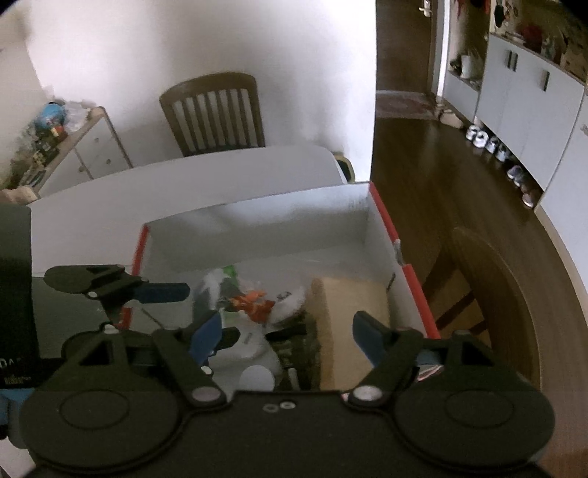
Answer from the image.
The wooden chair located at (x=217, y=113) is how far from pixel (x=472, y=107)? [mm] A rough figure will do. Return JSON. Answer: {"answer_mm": 2056}
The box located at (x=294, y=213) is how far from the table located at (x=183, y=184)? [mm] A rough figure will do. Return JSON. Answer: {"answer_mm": 302}
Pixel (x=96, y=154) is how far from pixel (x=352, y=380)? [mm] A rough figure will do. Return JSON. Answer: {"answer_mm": 1307}
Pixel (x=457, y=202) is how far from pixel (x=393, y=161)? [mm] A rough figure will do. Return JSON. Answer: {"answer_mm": 507}
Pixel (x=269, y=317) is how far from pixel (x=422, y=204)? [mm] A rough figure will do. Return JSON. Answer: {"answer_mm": 1383}
